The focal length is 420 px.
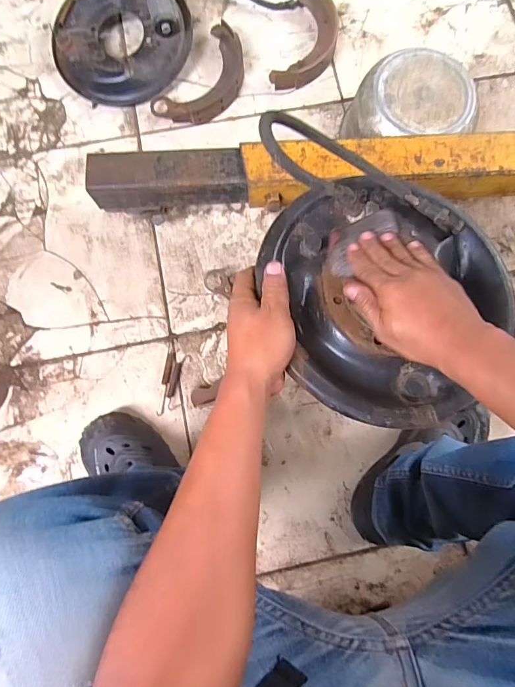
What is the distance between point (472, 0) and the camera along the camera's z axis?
0.83m

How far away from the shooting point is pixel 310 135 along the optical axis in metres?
0.40

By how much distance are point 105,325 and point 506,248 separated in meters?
0.74

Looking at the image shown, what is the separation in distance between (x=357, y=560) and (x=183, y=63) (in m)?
0.94

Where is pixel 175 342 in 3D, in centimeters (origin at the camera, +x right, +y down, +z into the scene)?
(-14.2, -0.2, 72.8)

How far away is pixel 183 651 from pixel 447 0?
1.14 metres

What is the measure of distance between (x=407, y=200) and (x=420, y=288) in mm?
149

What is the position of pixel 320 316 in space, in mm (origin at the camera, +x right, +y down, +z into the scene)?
(64, -28, 417)

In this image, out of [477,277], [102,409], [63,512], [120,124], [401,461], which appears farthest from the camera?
[120,124]

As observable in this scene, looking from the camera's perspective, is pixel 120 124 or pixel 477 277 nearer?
pixel 477 277

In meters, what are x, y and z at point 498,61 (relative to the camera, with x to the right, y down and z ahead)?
(0.484, -0.564, 0.807)

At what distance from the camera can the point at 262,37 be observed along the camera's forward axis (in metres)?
0.82

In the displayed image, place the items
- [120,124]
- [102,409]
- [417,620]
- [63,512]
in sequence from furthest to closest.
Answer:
[120,124] → [102,409] → [417,620] → [63,512]

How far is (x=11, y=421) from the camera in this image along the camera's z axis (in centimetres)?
71.3

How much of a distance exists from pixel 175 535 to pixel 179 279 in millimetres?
537

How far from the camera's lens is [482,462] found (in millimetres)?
475

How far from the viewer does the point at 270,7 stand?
0.83 meters

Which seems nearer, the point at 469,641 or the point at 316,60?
the point at 469,641

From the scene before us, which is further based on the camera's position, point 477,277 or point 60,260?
point 60,260

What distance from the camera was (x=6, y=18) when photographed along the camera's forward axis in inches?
32.38

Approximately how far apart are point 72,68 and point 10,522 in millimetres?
852

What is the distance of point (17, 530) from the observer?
0.26m

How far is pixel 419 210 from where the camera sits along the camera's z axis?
45.3 cm
